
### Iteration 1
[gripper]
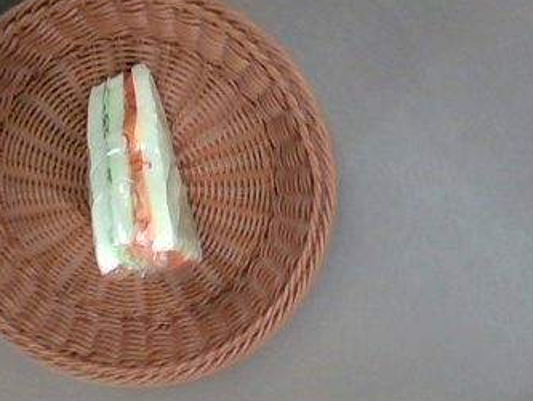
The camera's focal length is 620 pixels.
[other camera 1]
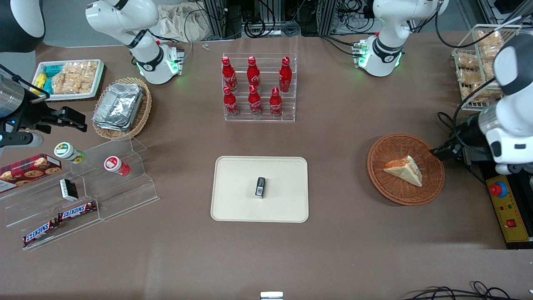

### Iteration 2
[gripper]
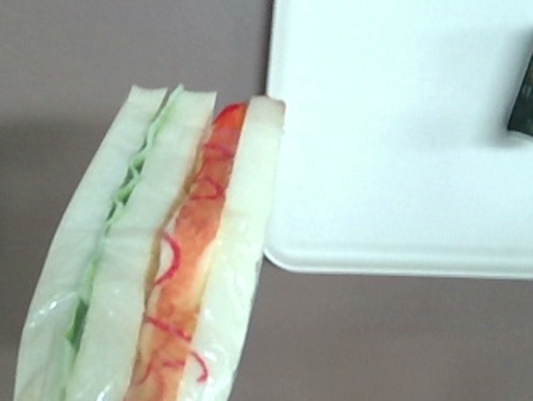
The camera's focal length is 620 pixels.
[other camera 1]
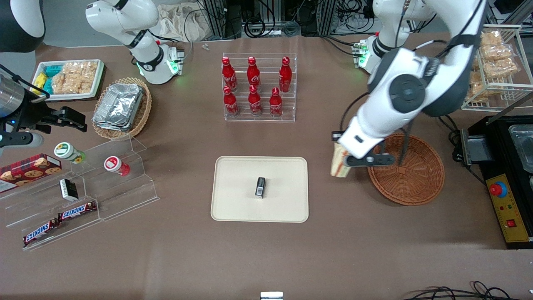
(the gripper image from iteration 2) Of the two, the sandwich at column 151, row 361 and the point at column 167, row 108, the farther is the point at column 167, row 108.
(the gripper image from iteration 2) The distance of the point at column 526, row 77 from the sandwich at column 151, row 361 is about 39.0cm.
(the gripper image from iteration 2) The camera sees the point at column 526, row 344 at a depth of 50.4cm.
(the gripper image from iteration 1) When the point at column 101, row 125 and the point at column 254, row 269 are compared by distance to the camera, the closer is the point at column 101, row 125.
